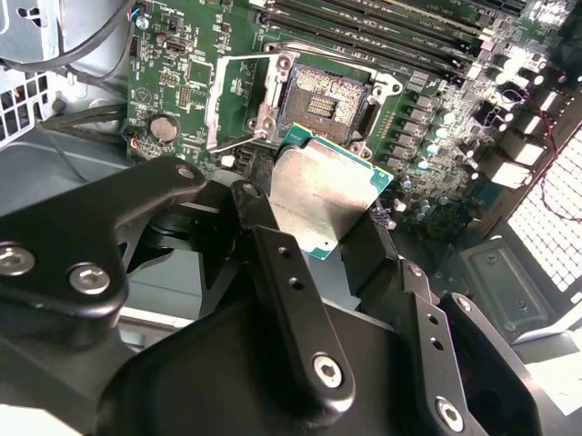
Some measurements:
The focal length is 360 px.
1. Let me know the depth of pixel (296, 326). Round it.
around 7 cm
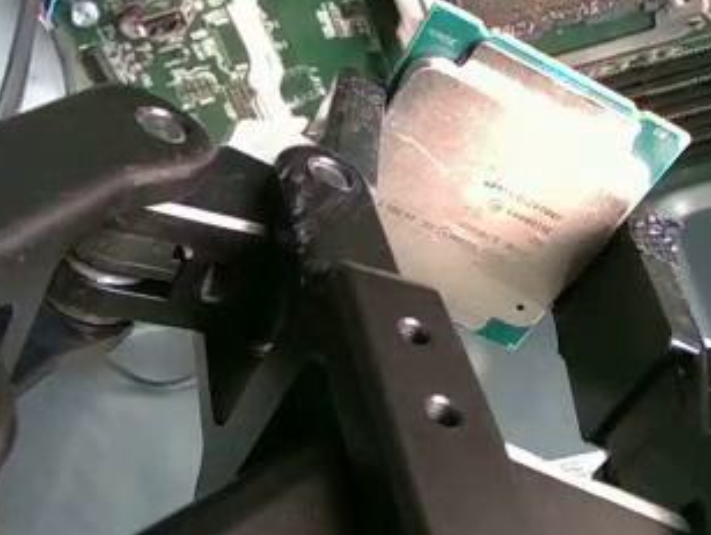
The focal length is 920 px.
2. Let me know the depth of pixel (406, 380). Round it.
around 8 cm
